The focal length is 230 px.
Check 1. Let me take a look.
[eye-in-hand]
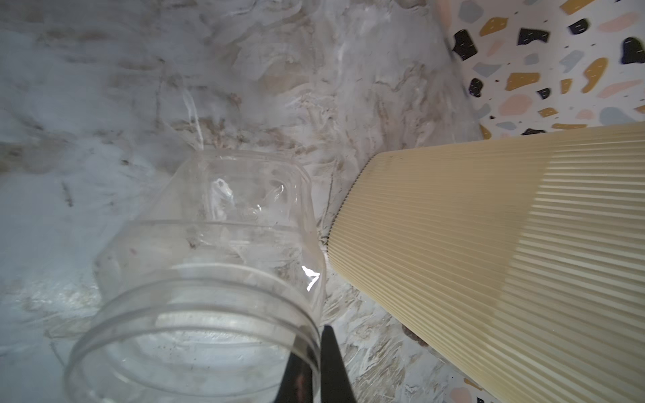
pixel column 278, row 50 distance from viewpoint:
9.3 in.
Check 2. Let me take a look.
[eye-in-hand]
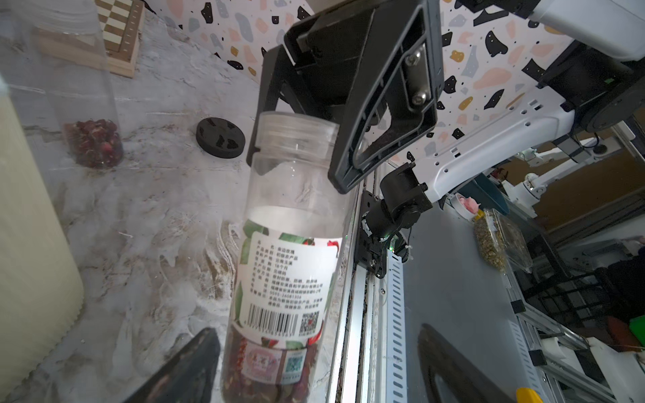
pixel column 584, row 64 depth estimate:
11.3 in.
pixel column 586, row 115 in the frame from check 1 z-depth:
16.8 in.
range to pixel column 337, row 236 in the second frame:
5.0 in.
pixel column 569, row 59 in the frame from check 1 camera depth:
14.3 in.
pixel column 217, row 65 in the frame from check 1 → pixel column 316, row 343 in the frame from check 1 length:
9.0 in.
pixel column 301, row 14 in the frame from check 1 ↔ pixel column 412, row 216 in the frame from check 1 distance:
9.2 in.
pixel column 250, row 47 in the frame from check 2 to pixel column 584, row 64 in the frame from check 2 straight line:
25.3 in.
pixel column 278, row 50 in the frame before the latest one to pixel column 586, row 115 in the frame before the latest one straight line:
22.8 in.
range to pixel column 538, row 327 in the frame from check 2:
23.2 in.
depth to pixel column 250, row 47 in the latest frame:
23.5 in.
